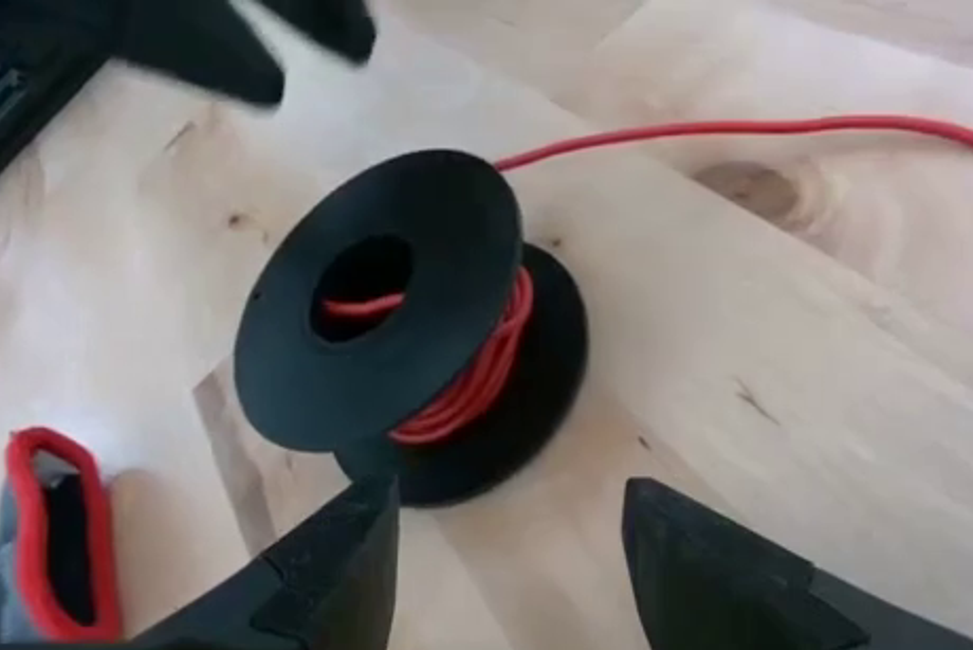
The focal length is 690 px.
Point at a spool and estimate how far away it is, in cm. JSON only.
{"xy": [413, 231], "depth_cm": 13.1}
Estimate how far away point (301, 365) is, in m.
0.131
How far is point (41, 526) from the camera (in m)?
0.170
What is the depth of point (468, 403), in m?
0.135
